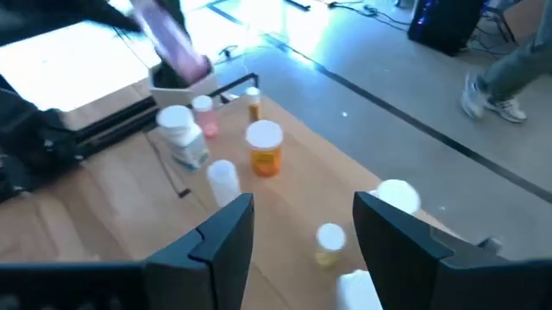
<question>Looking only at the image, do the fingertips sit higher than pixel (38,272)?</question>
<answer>Yes.</answer>
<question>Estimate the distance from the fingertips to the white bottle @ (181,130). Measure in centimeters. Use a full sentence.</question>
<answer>Distance from the claw tips to the white bottle @ (181,130) is estimated at 25.7 cm.</answer>
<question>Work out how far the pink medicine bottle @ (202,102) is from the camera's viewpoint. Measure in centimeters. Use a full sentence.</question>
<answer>In this image, the depth of the pink medicine bottle @ (202,102) is roughly 38.1 cm.</answer>
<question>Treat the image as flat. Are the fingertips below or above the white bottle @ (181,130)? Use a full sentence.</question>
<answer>In the image, the fingertips are below the white bottle @ (181,130).</answer>
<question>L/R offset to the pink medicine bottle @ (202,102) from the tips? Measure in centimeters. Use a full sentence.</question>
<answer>The lateral move that lines the hand up with the pink medicine bottle @ (202,102) is 11.8 cm to the left.</answer>
